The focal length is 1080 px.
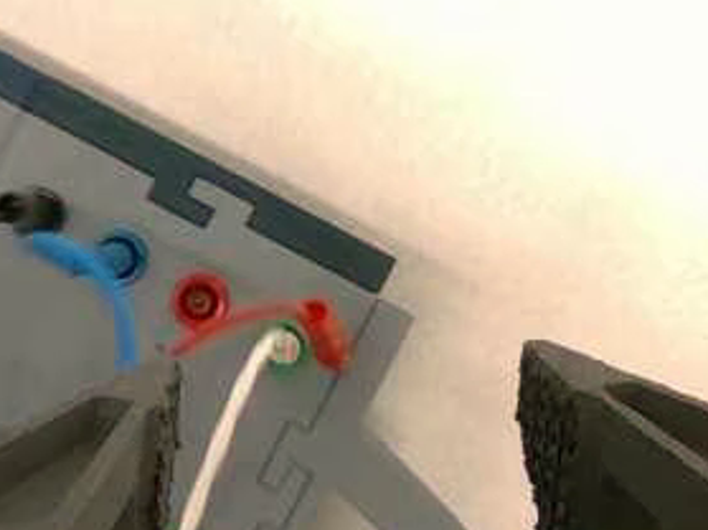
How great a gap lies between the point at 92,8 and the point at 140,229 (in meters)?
0.118

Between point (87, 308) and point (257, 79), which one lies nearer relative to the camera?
point (87, 308)

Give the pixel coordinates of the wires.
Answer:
[206, 465]

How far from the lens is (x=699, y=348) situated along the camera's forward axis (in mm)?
361

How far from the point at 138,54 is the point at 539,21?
13.3 centimetres

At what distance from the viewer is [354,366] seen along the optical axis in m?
0.267

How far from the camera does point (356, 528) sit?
29.5cm

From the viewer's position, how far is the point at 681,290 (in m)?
0.361

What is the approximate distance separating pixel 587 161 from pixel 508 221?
0.108 feet

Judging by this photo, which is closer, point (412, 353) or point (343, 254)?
point (343, 254)

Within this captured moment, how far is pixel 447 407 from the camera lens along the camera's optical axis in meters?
0.356

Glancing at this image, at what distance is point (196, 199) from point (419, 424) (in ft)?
0.423

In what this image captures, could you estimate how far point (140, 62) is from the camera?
349mm

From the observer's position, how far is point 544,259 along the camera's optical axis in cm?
35.8

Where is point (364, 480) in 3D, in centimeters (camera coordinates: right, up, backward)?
(0.2, -5.2, -26.7)

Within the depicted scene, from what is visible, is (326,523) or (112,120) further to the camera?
(326,523)

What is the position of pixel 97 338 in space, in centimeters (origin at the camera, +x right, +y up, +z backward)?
(-6.3, -1.8, -26.3)

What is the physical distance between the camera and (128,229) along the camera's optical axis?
0.864ft
